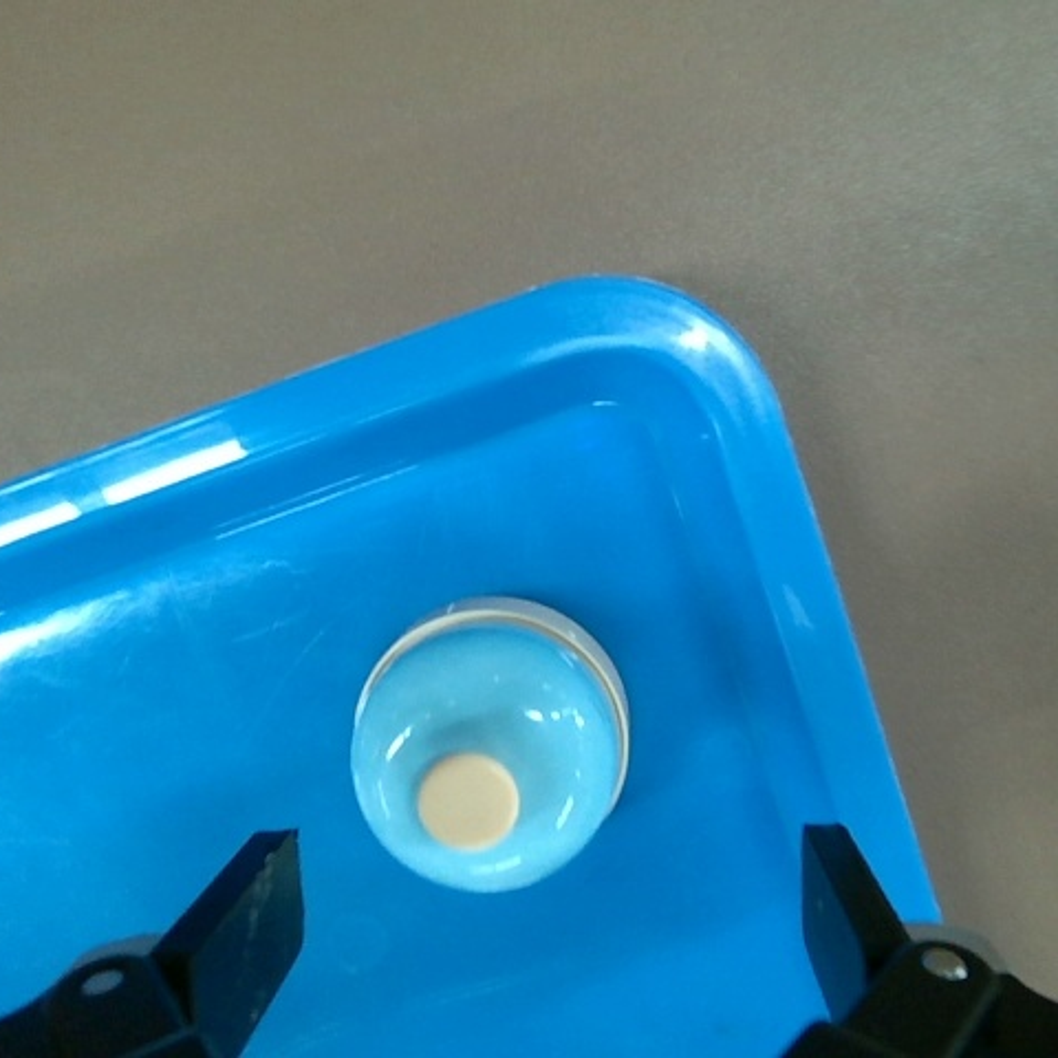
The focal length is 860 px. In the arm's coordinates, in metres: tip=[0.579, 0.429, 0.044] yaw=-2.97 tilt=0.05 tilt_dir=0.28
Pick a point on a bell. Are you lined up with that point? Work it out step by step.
Bell: pixel (486, 739)
Going straight down, the gripper lands at: (555, 824)
Offset right in the picture ~ -0.013 m
Offset up in the picture ~ 0.018 m
Picture right, in the arm's axes = (cos(yaw), sin(yaw)) = (cos(-2.97), sin(-2.97)) = (-0.985, -0.171)
Picture up, in the arm's axes = (-sin(yaw), cos(yaw)) = (0.171, -0.985)
Move = offset right * picture right + offset up * picture up = -0.013 * (-0.985, -0.171) + 0.018 * (0.171, -0.985) = (0.016, -0.016) m
Target = tip + move = (0.579, 0.429) + (0.016, -0.016) = (0.595, 0.413) m
Length of the move = sqrt(0.016**2 + (-0.016)**2) = 0.023 m
Lined up (within 0.02 m)? 0.023 >= 0.02, so no
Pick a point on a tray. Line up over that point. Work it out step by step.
Tray: pixel (781, 508)
Going straight down, the gripper lands at: (555, 824)
Offset right in the picture ~ 0.045 m
Offset up in the picture ~ 0.063 m
Picture right, in the arm's axes = (cos(yaw), sin(yaw)) = (cos(-2.97), sin(-2.97)) = (-0.985, -0.171)
Picture up, in the arm's axes = (-sin(yaw), cos(yaw)) = (0.171, -0.985)
Move = offset right * picture right + offset up * picture up = 0.045 * (-0.985, -0.171) + 0.063 * (0.171, -0.985) = (-0.034, -0.070) m
Target = tip + move = (0.579, 0.429) + (-0.034, -0.070) = (0.545, 0.359) m
Length of the move = sqrt((-0.034)**2 + (-0.070)**2) = 0.078 m
Already lined up (within 0.02 m)? 0.078 >= 0.02, so no
